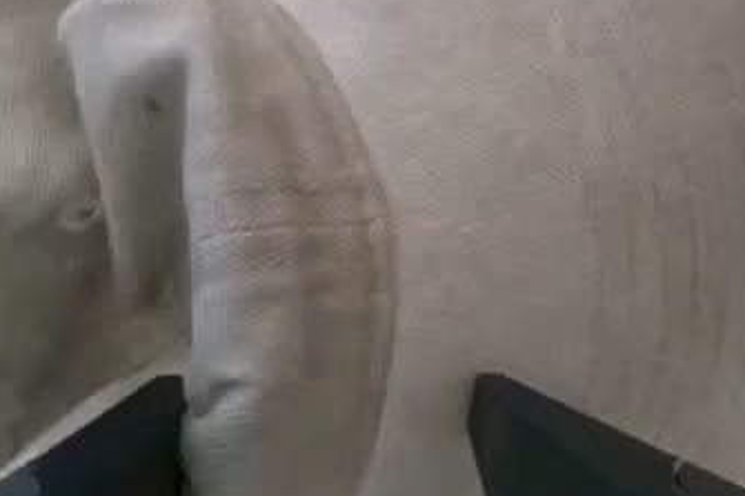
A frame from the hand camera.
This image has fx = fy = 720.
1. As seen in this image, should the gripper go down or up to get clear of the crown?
down
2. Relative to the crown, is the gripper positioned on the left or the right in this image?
right
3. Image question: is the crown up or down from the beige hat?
down
